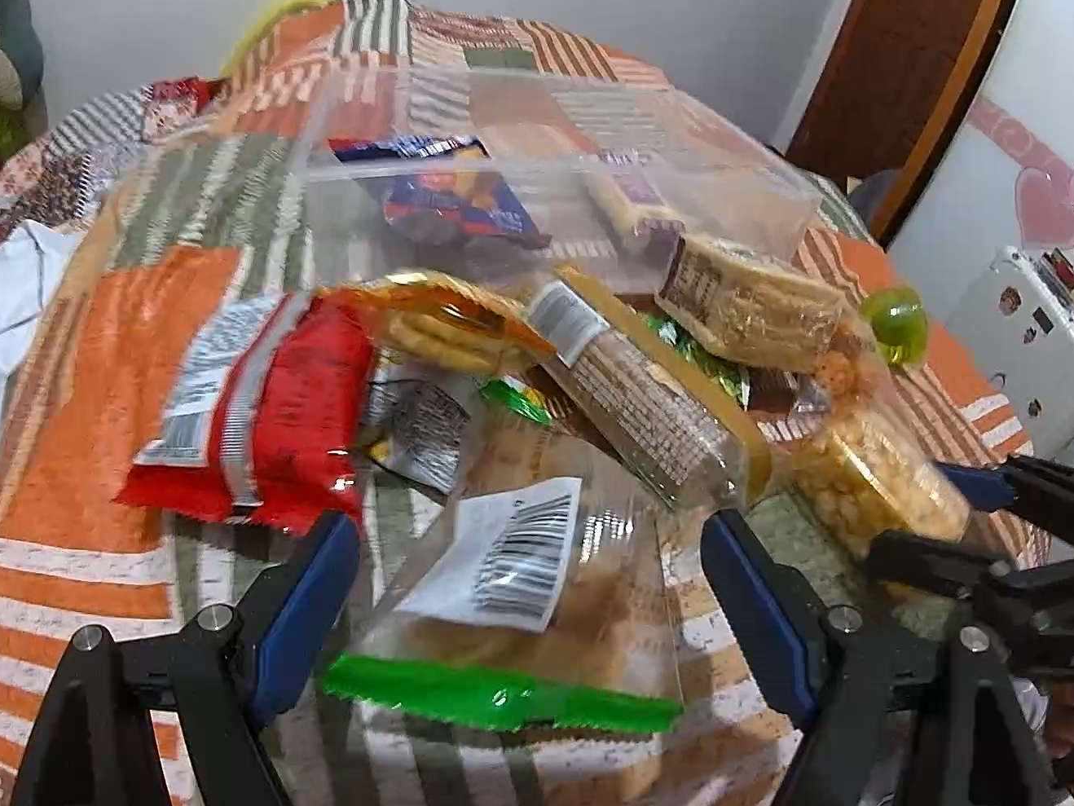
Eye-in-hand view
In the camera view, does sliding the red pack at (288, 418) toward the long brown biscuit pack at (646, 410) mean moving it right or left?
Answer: right
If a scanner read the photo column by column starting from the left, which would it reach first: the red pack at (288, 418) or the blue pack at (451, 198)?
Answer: the red pack
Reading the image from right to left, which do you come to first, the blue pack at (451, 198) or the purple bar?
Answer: the purple bar
